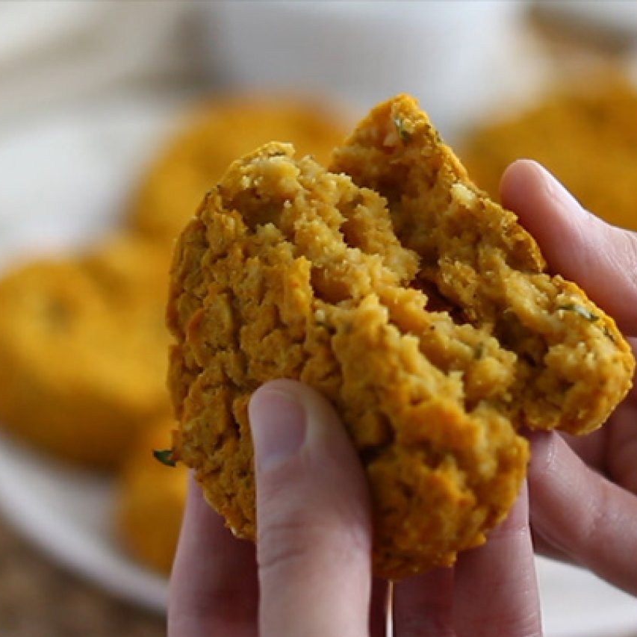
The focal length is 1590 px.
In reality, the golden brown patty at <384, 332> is 0.07 m wide.
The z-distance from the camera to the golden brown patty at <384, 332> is 0.25 m.
